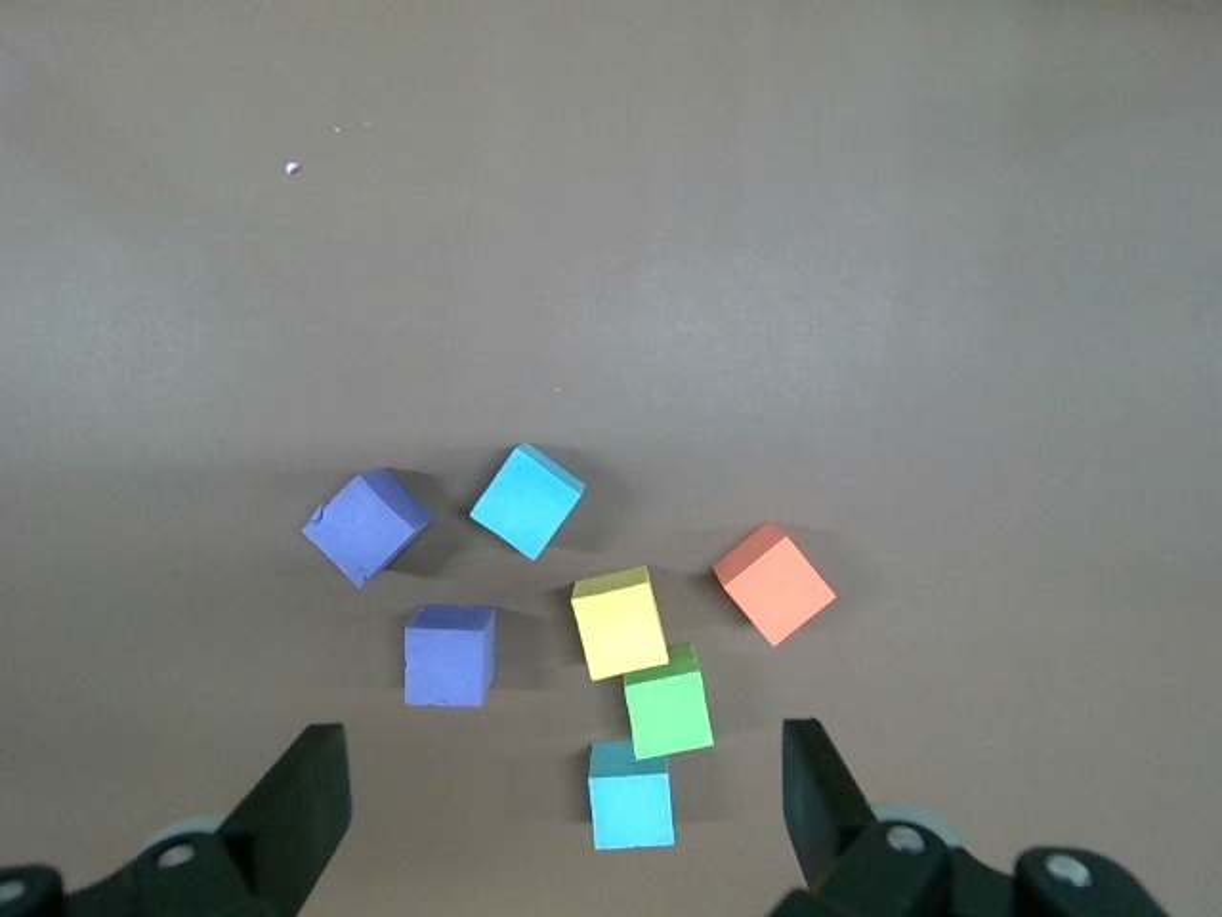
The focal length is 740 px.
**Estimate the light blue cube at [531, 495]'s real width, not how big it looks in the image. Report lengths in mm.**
I'd estimate 57 mm.

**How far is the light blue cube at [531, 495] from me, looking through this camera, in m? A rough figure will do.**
About 0.53 m from the camera.

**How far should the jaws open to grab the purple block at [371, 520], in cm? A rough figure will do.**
Something like 7 cm.

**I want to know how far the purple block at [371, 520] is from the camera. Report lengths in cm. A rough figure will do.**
About 53 cm.

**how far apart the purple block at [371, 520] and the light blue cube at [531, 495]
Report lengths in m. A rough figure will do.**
They're about 0.12 m apart.

